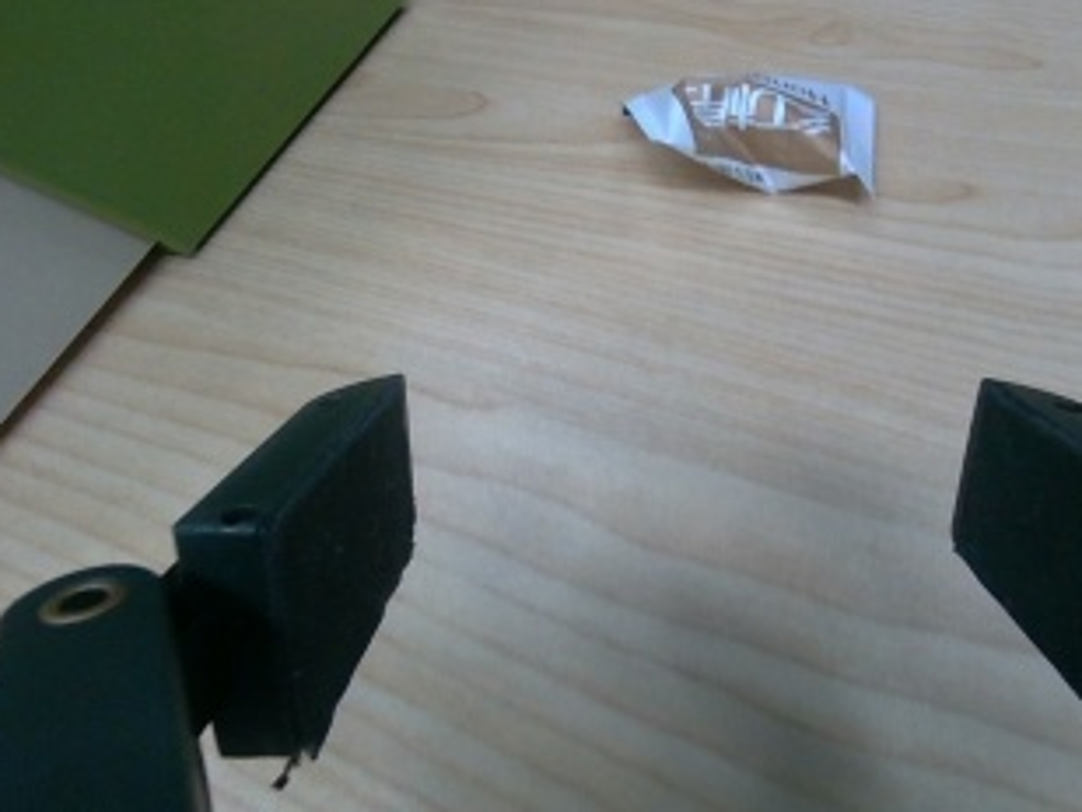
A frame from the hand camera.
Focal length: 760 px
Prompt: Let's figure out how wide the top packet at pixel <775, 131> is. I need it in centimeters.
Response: 2.5 centimeters

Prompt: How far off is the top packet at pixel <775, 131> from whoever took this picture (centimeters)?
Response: 17.9 centimeters

